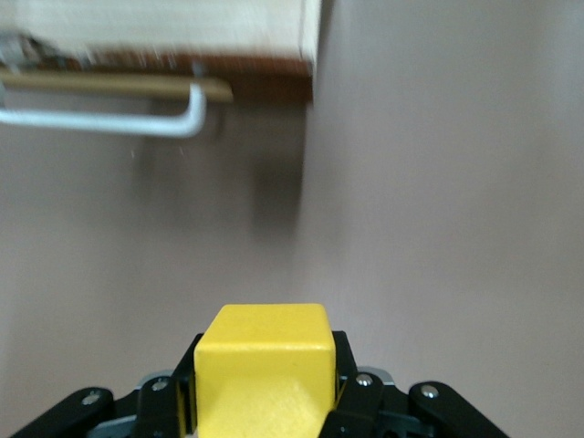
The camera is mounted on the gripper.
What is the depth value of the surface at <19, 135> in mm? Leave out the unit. 392
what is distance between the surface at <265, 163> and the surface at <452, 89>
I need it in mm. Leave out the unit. 210
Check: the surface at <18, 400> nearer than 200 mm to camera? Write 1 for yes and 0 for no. 0
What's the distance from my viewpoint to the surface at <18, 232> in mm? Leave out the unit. 383
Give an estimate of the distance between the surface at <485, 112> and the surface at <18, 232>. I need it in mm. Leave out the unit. 516
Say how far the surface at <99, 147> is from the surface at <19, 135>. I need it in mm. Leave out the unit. 95
